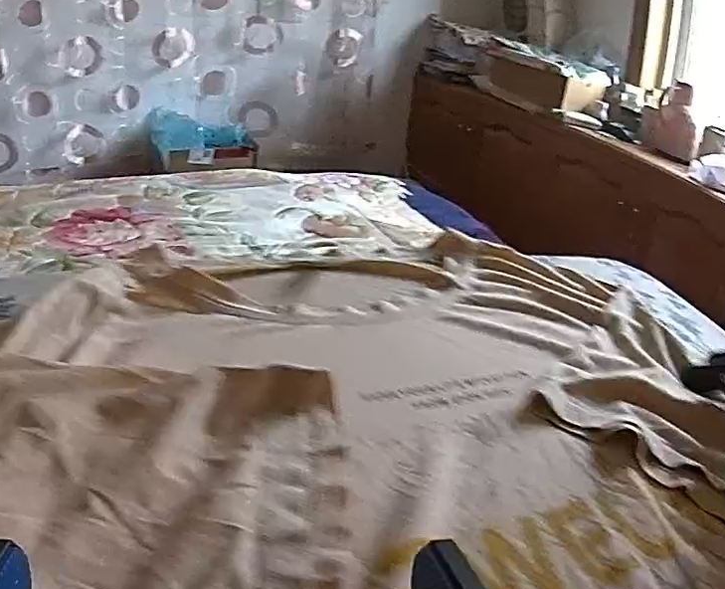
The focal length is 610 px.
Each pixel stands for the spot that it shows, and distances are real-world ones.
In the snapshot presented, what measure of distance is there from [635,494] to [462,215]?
4.318ft

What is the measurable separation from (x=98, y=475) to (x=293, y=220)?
1093 mm

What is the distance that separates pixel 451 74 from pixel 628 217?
95.6 centimetres

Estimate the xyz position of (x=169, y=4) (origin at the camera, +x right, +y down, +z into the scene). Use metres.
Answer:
(-0.579, -0.991, 1.832)

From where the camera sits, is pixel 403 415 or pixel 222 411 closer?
pixel 222 411

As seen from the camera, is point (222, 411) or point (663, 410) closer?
point (222, 411)

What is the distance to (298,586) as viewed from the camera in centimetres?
18.2

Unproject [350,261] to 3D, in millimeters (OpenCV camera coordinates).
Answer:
(-8, -23, 423)

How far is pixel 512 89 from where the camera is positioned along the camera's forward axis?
6.420 feet

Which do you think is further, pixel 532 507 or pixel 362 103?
pixel 362 103

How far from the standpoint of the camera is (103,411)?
23.7 cm

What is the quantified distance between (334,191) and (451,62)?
106.2 centimetres

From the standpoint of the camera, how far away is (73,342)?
0.286 metres

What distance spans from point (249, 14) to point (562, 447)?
2028mm

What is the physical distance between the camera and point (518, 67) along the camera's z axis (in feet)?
6.274

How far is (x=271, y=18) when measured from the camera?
1.999 meters

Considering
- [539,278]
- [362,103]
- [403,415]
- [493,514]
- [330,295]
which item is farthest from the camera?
[362,103]

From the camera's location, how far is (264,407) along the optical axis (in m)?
0.261

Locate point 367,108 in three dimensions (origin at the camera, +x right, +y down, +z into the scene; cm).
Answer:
(4.2, -71.0, 230.4)

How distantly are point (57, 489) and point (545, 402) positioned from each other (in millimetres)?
242

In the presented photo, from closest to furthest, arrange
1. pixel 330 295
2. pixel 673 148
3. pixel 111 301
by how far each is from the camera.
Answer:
pixel 111 301 → pixel 330 295 → pixel 673 148

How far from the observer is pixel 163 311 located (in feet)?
1.071

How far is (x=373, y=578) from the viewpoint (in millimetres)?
192
